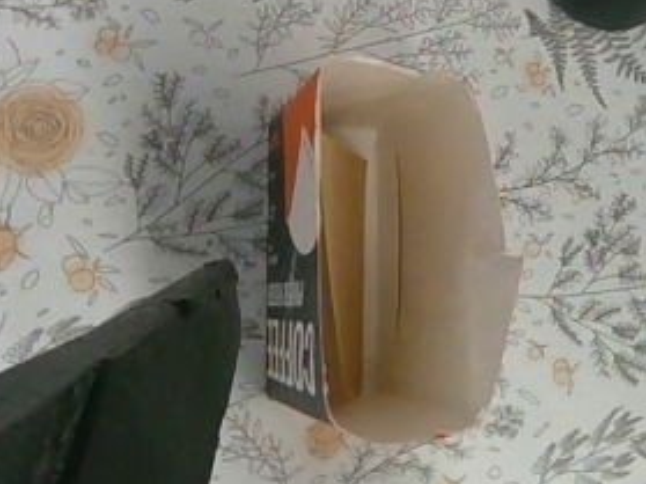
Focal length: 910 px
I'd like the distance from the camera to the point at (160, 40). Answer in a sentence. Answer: The camera depth at the point at (160, 40) is 0.446 metres.
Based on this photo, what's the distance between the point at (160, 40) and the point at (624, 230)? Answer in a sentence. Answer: The estimated distance from the point at (624, 230) to the point at (160, 40) is 0.264 metres.
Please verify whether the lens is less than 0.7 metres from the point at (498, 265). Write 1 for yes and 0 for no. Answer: 1
